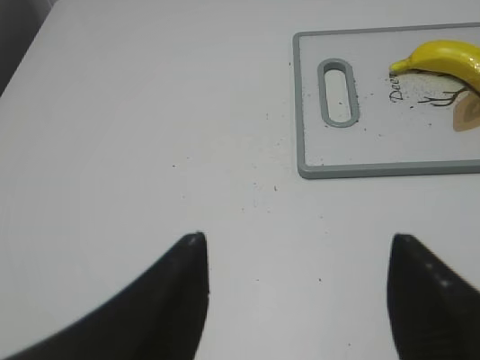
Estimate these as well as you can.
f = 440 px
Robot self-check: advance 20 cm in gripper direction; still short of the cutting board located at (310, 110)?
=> yep
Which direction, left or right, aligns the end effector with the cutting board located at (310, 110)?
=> right
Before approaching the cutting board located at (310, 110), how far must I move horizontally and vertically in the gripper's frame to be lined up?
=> 1.7 cm to the right and 5.2 cm down
